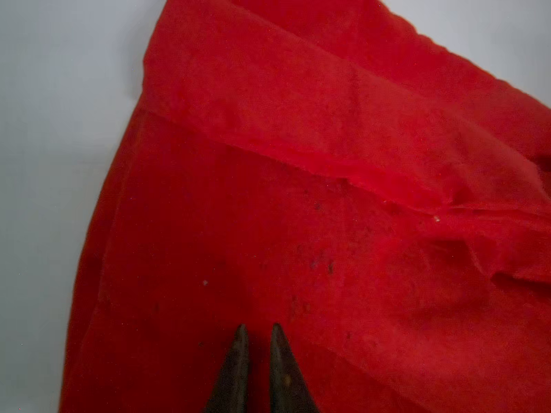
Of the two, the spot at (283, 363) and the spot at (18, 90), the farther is the spot at (18, 90).
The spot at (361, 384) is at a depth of 12.4 cm.
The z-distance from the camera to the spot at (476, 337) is 14.1 cm.
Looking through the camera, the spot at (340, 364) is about 12.3 cm away.
